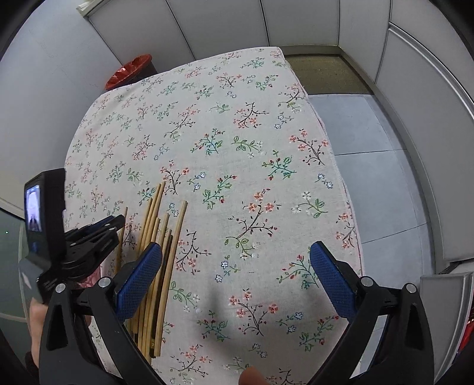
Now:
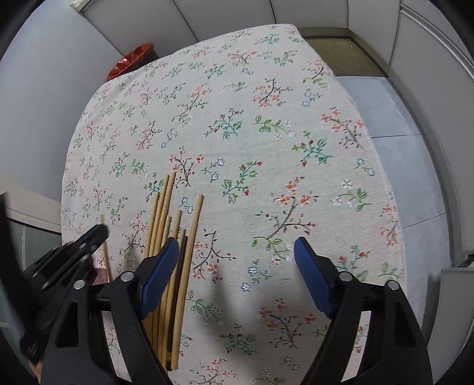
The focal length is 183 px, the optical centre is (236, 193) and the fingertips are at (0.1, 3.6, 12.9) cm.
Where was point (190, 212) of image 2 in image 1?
[176, 215]
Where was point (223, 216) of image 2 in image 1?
[202, 219]
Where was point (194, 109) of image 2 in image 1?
[183, 127]
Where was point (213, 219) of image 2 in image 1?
[194, 221]
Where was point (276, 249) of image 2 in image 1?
[243, 247]
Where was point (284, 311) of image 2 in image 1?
[250, 300]
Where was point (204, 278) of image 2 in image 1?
[185, 271]
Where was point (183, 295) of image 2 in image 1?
[167, 285]
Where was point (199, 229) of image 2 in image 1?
[183, 229]
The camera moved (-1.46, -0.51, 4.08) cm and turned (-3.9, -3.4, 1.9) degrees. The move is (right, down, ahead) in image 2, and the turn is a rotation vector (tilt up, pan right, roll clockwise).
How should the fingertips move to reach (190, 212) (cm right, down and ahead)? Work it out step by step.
Same point in image 1: (176, 215)
Lens distortion: small
With the camera's turn undone = (176, 215) rotated by (3.9, 3.4, -1.9) degrees = (189, 204)
Disparity in y = 204 - 212 = -8 px, too small to triangulate
Depth by eye ≈ 19.8 cm
Right of the camera = (x - centre x) · depth / focal length = (190 - 236) · 19.8 / 183 = -5.0 cm
Down from the camera = (y - centre y) · depth / focal length = (212 - 193) · 19.8 / 183 = 2.1 cm
Offset = (right, down, depth) - fingertips = (-5.0, 2.1, 19.8) - (0.1, 3.6, 12.9) = (-5.1, -1.5, 6.9) cm
Between the fingers? no
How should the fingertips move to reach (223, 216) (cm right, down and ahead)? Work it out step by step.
Same point in image 1: (202, 219)
Lens distortion: small
With the camera's turn undone = (202, 219) rotated by (3.9, 3.4, -1.9) degrees = (214, 207)
Disparity in x = 214 - 223 = -9 px, too small to triangulate
Depth by eye ≈ 18.5 cm
Right of the camera = (x - centre x) · depth / focal length = (223 - 236) · 18.5 / 183 = -1.3 cm
Down from the camera = (y - centre y) · depth / focal length = (216 - 193) · 18.5 / 183 = 2.3 cm
Offset = (right, down, depth) - fingertips = (-1.3, 2.3, 18.5) - (0.1, 3.6, 12.9) = (-1.4, -1.3, 5.6) cm
Between the fingers? no
